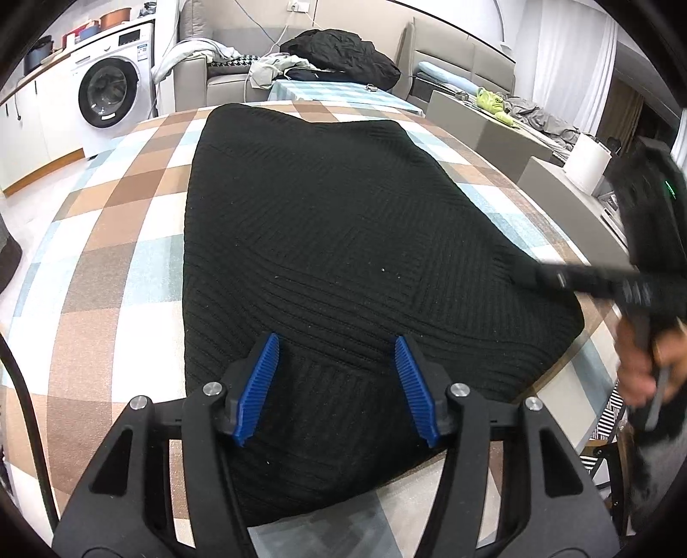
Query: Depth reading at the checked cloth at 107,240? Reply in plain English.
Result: 19.7 cm, roughly.
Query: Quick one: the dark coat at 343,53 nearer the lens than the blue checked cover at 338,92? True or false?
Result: false
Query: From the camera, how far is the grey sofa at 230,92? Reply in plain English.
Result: Close to 132.2 cm.
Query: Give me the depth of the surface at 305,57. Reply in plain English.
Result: Estimated at 139.8 cm.
